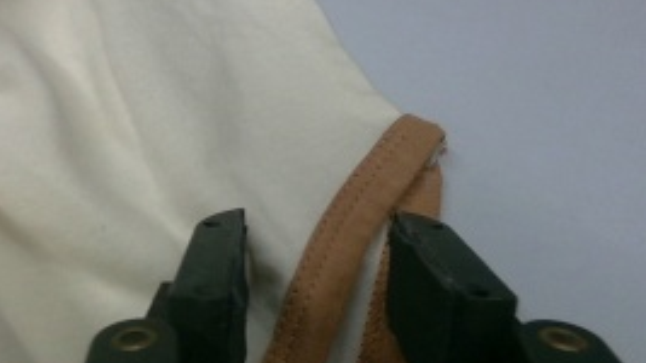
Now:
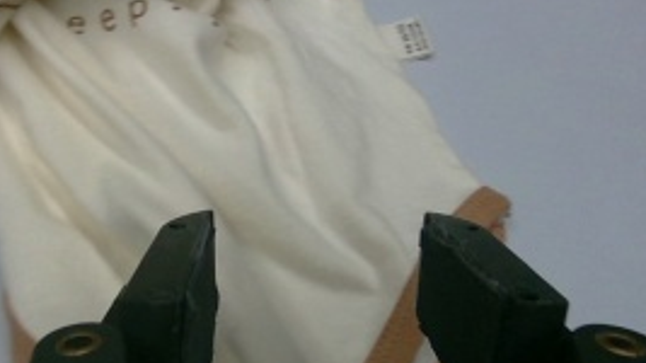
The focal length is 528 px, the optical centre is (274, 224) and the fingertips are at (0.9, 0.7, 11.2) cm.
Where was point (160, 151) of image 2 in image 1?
out of view
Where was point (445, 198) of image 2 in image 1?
[351, 141]
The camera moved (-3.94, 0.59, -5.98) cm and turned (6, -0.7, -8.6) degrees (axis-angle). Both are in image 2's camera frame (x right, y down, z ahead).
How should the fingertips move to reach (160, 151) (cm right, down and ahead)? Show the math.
Same point in image 1: out of view, so can't triangulate
Depth by eye ≈ 18.0 cm
Right of the camera = (x - centre x) · depth / focal length = (160 - 274) · 18.0 / 528 = -3.9 cm
Down from the camera = (y - centre y) · depth / focal length = (151 - 224) · 18.0 / 528 = -2.5 cm
Offset = (right, down, depth) - fingertips = (-3.9, -2.5, 18.0) - (0.9, 0.7, 11.2) = (-4.8, -3.2, 6.8) cm
Between the fingers? no
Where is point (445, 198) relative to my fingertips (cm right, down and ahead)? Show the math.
Same point in image 1: (351, 141)
Lens distortion: small
Corrected for the turn = (351, 141) rotated by (-6, 0.7, 8.6) degrees = (364, 209)
Disparity in x = 364 - 445 = -81 px
Pixels from centre = 364 - 274 = 90 px
Depth = (focal length · move right - pixels from centre · move ahead) / disparity = (528 · (-3.94) - 90 · (-5.98)) / (-81) = (-2080.32 - (-538.2)) / (-81) = -1542.12 / (-81) = 19.0 cm
Right of the camera = (x - centre x) · depth / focal length = (445 - 274) · 19.0 / 528 = 6.2 cm
Down from the camera = (y - centre y) · depth / focal length = (198 - 224) · 19.0 / 528 = -0.9 cm
Offset = (right, down, depth) - fingertips = (6.2, -0.9, 19.0) - (0.9, 0.7, 11.2) = (5.3, -1.6, 7.8) cm
Between the fingers? no
